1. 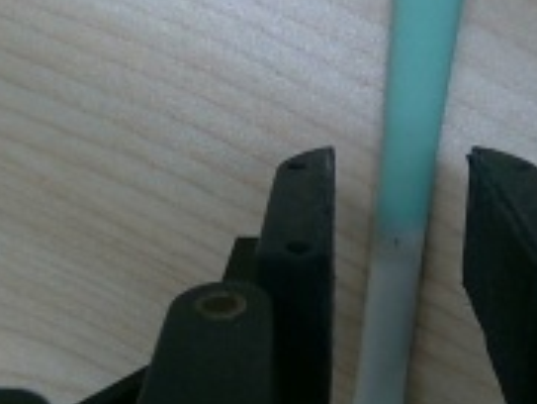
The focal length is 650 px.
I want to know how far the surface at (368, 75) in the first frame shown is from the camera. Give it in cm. 12.0
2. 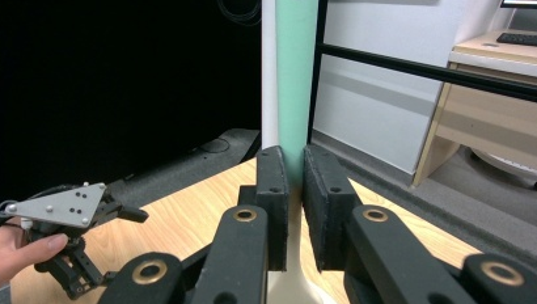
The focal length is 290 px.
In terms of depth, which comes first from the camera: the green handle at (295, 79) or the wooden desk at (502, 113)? green handle
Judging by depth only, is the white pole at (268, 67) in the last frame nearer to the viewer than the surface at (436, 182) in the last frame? yes
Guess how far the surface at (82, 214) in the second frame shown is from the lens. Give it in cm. 30.7
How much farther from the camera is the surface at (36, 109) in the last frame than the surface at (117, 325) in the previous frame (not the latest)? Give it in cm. 98.0
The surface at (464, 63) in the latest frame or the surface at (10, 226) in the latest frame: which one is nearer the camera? surface at (10, 226) in the latest frame
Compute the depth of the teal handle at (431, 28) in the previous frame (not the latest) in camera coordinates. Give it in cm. 11.4
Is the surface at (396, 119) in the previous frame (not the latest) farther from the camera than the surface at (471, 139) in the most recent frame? no
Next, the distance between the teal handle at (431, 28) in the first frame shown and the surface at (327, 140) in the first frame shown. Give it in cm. 2.8
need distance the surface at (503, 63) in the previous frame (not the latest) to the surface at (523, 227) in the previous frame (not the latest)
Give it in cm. 5.1
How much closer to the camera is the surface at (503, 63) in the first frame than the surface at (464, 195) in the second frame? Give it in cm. 129.0
